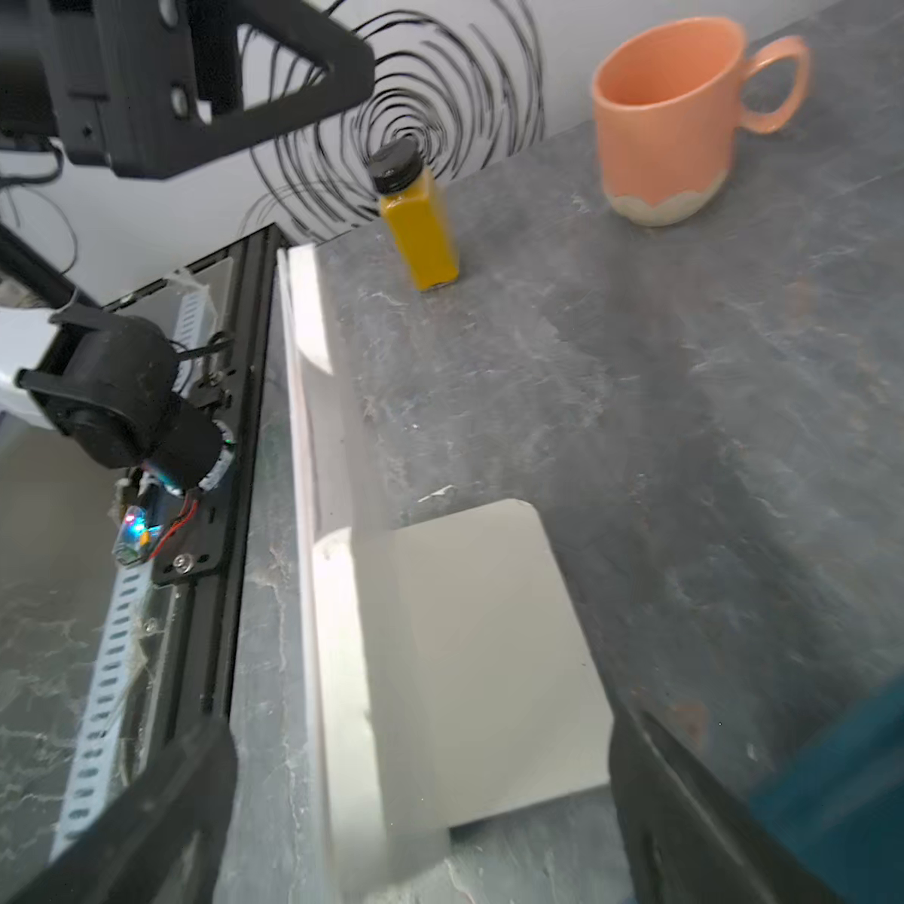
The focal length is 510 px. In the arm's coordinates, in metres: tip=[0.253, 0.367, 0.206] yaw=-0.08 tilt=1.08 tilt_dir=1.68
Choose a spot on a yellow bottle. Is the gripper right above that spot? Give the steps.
Yellow bottle: pixel (413, 209)
Going straight down, the gripper lands at: (556, 781)
Error right in the image ≈ -0.051 m
Error up in the image ≈ 0.349 m
Image right, in the arm's axes = (cos(yaw), sin(yaw)) = (cos(-0.08), sin(-0.08)) = (0.997, -0.080)
Image up, in the arm's axes = (-sin(yaw), cos(yaw)) = (0.080, 0.997)
Move = error right × image right + error up × image up = -0.051 × (0.997, -0.080) + 0.349 × (0.080, 0.997) = (-0.023, 0.352) m
Target = tip + move = (0.253, 0.367) + (-0.023, 0.352) = (0.230, 0.719) m
Distance to move = √((-0.023)² + 0.352²) = 0.353 m
Lined up (within 0.02 m)? 0.353 ≥ 0.02, so no
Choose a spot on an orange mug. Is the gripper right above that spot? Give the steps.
Orange mug: pixel (669, 80)
Going straight down, the gripper lands at: (556, 781)
Error right in the image ≈ 0.145 m
Error up in the image ≈ 0.401 m
Image right, in the arm's axes = (cos(yaw), sin(yaw)) = (cos(-0.08), sin(-0.08)) = (0.997, -0.080)
Image up, in the arm's axes = (-sin(yaw), cos(yaw)) = (0.080, 0.997)
Move = error right × image right + error up × image up = 0.145 × (0.997, -0.080) + 0.401 × (0.080, 0.997) = (0.177, 0.388) m
Target = tip + move = (0.253, 0.367) + (0.177, 0.388) = (0.430, 0.755) m
Distance to move = √(0.177² + 0.388²) = 0.426 m
Lined up (within 0.02 m)? 0.426 ≥ 0.02, so no
